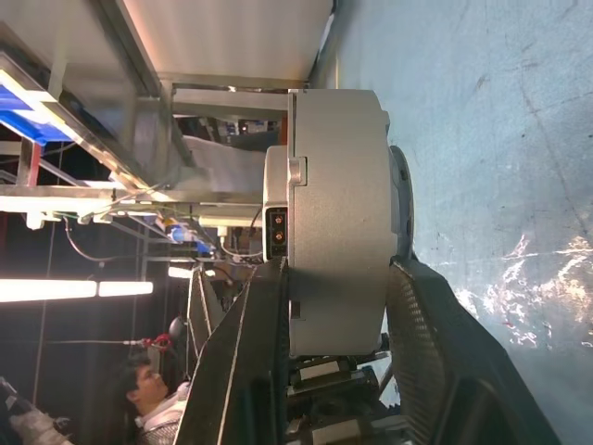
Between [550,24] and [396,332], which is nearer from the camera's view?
[396,332]

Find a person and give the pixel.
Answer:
(153, 384)

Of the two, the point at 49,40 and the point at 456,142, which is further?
the point at 49,40

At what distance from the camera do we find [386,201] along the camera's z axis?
0.303 feet

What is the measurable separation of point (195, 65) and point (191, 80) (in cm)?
3.9

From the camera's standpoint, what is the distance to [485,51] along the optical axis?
0.759ft

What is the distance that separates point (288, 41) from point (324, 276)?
81.9 centimetres

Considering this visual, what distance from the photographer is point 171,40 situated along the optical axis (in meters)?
0.800

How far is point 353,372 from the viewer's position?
0.165 meters

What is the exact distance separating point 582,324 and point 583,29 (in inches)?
5.18

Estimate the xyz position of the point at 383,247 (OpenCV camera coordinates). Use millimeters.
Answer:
(23, 6, 92)

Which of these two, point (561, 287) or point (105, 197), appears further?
point (105, 197)

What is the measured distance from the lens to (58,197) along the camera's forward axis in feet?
2.683

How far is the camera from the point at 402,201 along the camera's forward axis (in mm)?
104

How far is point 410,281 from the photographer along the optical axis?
78mm

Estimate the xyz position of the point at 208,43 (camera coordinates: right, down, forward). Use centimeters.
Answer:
(-17.8, -40.0, 81.2)

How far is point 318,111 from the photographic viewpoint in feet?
0.334

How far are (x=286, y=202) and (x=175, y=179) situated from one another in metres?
0.856

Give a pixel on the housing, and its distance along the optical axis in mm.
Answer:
(338, 185), 93 mm
